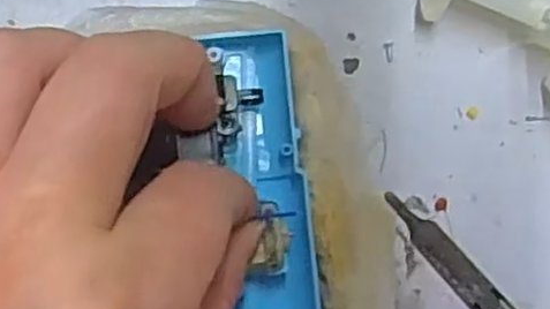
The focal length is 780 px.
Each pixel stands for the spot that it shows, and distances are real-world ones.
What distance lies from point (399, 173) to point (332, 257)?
2.17 inches

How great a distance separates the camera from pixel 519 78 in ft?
0.912

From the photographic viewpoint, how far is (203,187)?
17.6 cm

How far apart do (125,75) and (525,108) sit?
0.551 feet

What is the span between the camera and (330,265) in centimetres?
23.3

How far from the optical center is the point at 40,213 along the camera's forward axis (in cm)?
15.0

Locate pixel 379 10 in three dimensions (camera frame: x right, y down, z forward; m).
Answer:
(0.037, -0.051, 0.277)

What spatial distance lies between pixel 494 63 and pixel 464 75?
0.012 metres

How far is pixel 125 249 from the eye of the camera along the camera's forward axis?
15.4 centimetres

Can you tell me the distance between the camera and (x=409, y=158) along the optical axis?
276 mm

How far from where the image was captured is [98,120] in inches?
6.12

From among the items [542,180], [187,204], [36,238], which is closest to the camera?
[36,238]

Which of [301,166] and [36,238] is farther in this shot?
[301,166]

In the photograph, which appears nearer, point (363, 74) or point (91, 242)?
point (91, 242)

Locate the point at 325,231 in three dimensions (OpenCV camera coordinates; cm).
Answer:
(1.5, 2.2, 23.3)

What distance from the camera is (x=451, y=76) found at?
0.277 metres

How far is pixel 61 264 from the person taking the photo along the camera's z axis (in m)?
0.147

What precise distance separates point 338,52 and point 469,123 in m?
0.053

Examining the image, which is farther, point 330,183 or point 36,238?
point 330,183

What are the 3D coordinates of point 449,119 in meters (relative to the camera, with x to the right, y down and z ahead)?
(0.061, -0.012, 0.277)

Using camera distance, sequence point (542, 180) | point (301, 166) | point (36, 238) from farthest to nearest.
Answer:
point (542, 180)
point (301, 166)
point (36, 238)

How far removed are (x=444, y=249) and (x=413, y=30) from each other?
0.099m
